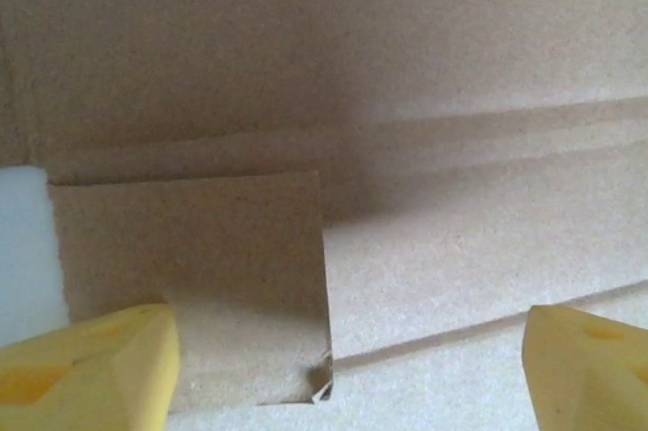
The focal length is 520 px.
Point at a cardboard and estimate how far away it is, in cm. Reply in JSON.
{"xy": [226, 249], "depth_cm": 9.8}
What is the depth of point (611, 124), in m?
0.137
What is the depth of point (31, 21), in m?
0.087
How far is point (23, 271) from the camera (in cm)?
9.3
